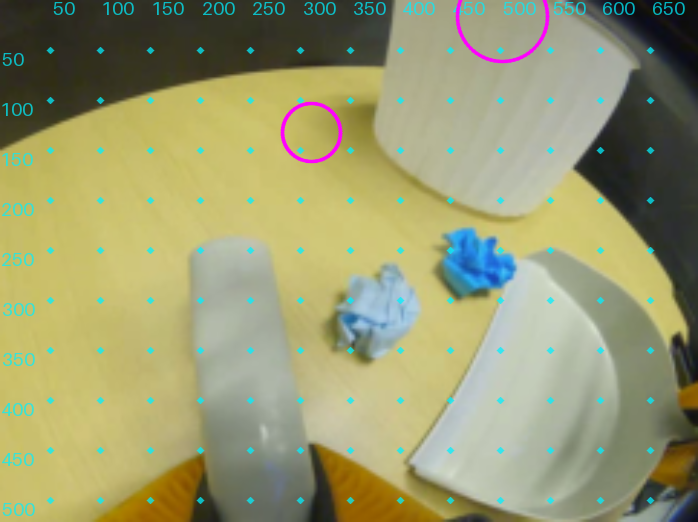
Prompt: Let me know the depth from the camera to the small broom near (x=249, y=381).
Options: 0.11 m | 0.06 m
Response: 0.11 m

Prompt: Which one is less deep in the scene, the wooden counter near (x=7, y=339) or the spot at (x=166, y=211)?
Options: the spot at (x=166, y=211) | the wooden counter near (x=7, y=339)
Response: the wooden counter near (x=7, y=339)

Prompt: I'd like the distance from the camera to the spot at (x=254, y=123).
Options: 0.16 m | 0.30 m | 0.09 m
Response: 0.30 m

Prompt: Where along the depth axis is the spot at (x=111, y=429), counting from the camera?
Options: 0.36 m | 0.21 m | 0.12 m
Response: 0.12 m

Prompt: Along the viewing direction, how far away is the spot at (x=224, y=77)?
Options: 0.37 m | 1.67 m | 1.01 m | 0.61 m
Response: 0.37 m

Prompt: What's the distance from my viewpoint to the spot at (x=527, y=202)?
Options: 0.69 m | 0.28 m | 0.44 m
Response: 0.28 m

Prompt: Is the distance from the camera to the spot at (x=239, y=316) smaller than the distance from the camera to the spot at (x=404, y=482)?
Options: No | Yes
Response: Yes

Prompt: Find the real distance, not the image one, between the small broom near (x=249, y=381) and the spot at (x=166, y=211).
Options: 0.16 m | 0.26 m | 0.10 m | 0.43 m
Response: 0.16 m

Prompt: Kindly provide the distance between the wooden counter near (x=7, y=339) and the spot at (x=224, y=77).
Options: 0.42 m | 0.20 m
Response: 0.42 m

